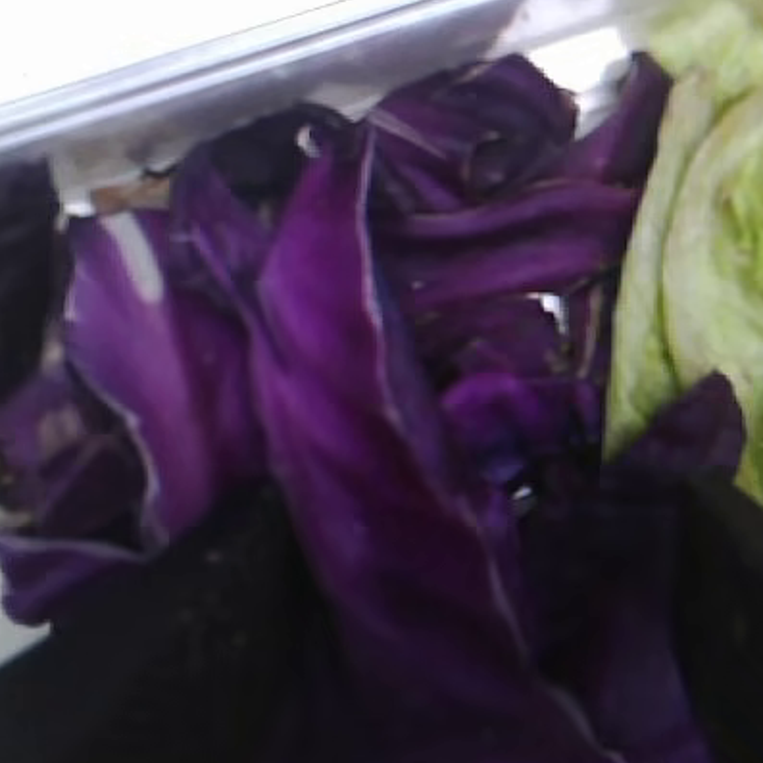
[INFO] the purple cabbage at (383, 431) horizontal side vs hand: left
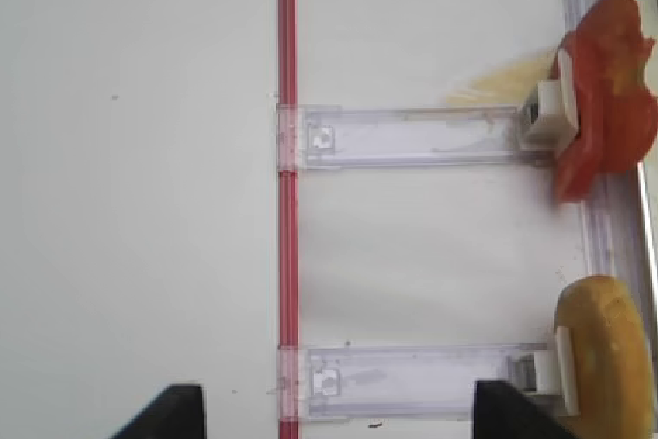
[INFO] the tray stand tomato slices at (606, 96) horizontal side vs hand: right
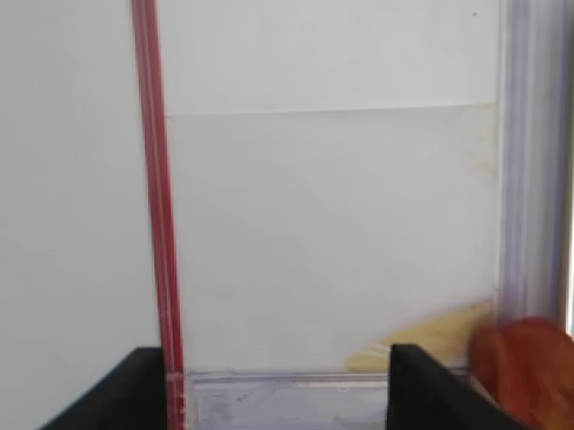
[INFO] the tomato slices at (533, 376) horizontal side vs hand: right
